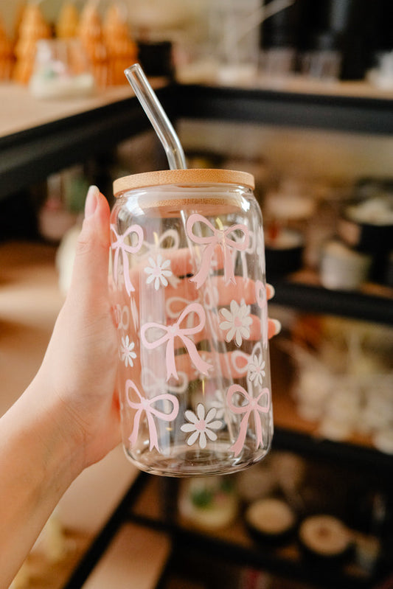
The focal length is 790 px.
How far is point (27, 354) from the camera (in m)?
0.546
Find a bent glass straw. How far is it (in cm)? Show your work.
Position in the image: (156, 116)
Edge pixels: (131, 65), (183, 169)
Apparent span = √((183 − 131)² + (169 − 65)²) = 116 px
Real span ≈ 5.5 cm
Distance = focal length × real span / apparent span = 790 × 5.5 / 116 = 37.5 cm
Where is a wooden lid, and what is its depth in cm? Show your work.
Position in the image: (181, 178)
Edge pixels: (113, 183), (252, 175)
Apparent span = √((252 − 113)² + (183 − 175)²) = 139 px
Real span ≈ 6.2 cm
Distance = focal length × real span / apparent span = 790 × 6.2 / 139 = 35.2 cm
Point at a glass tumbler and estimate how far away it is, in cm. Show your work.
Position in the image: (190, 322)
Edge pixels: (181, 169), (199, 475)
Apparent span = √((199 − 181)² + (475 − 169)²) = 307 px
Real span ≈ 15.4 cm
Distance = focal length × real span / apparent span = 790 × 15.4 / 307 = 39.6 cm
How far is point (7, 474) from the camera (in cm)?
38.1
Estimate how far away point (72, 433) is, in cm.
42.8
